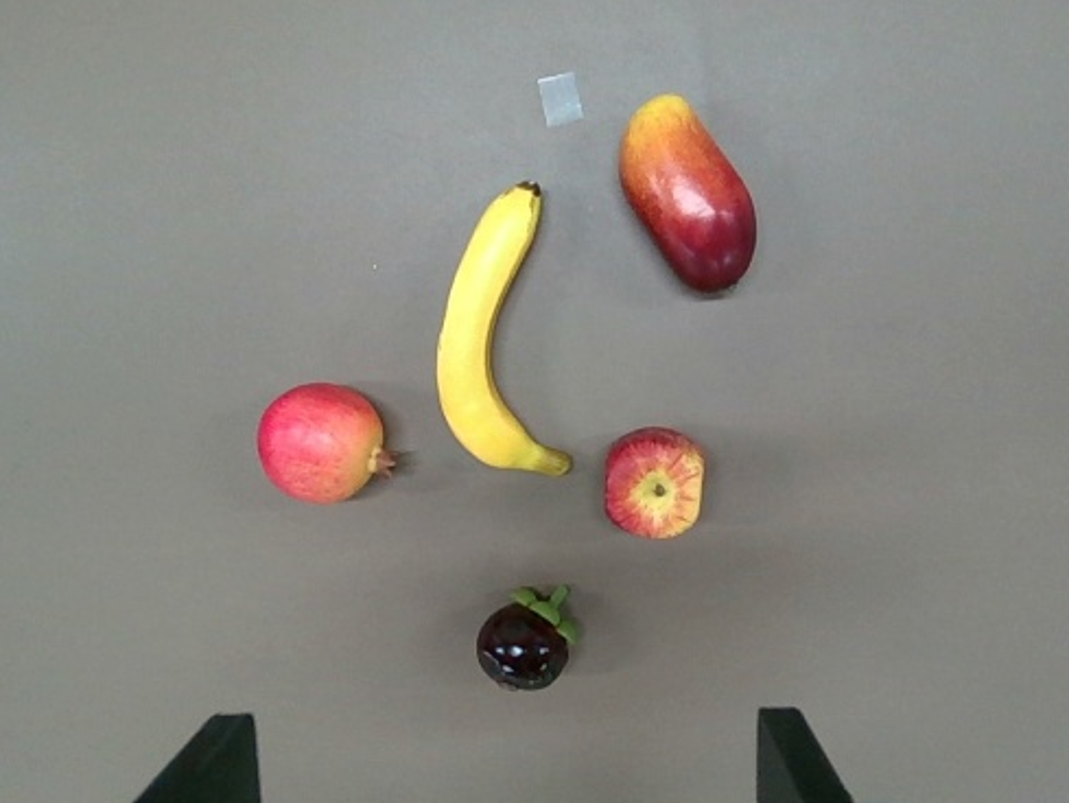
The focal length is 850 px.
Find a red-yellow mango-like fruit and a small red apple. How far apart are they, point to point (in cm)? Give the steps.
Red-yellow mango-like fruit: at (683, 187), depth ≈ 48.9 cm
Small red apple: at (654, 471), depth ≈ 51.0 cm
Difference in the image plane ≈ 16.6 cm
Depth difference = 51.0 − 48.9 = 2.1 cm
Distance = √(difference in the image plane² + depth difference²) = √(16.6² + 2.1²) = 16.7 cm
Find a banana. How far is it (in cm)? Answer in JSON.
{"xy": [479, 416], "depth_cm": 53.9}
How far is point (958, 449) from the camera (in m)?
0.562
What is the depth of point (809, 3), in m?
0.519
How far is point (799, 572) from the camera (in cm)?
58.3
